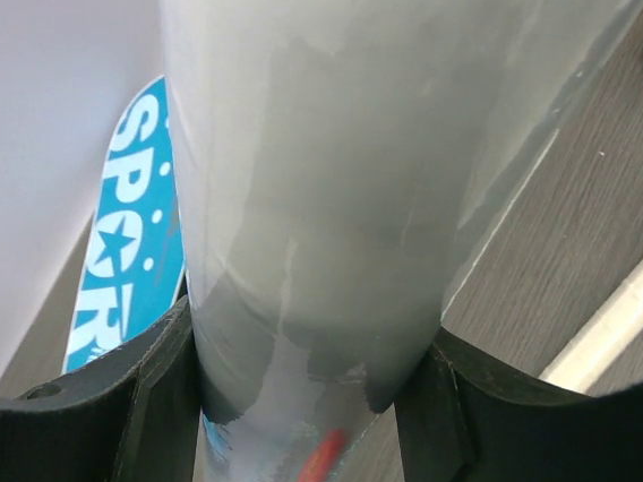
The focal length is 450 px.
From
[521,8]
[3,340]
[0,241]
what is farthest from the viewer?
[3,340]

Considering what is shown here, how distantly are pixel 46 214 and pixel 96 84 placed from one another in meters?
0.201

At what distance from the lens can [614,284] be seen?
30.6 cm

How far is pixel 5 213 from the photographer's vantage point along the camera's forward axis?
1.936 ft

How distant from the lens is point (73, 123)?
61.8 centimetres

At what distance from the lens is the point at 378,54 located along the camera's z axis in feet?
0.173

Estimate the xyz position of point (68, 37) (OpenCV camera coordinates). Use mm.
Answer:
(-333, -268, 578)

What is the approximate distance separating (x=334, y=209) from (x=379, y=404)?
66 millimetres

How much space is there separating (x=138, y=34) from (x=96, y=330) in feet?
1.397

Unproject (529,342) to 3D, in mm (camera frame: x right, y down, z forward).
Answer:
(149, 73, 319)

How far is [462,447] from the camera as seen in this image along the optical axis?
0.078 m

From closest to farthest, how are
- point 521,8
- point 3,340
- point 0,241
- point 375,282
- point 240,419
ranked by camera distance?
point 521,8 → point 375,282 → point 240,419 → point 0,241 → point 3,340

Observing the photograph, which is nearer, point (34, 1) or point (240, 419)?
point (240, 419)

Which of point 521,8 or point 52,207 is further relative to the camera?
point 52,207

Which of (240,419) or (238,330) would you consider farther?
(240,419)

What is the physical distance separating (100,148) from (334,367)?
2.233ft

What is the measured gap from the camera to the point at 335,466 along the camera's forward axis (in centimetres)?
13.0

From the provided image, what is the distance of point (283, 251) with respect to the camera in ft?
0.230

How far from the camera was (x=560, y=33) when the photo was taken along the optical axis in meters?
0.055

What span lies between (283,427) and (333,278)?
0.052 m

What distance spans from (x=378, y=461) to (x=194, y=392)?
0.268 m

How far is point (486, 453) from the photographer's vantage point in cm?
6.8

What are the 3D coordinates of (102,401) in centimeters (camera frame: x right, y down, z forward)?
(-3.4, 2.5, 6.7)
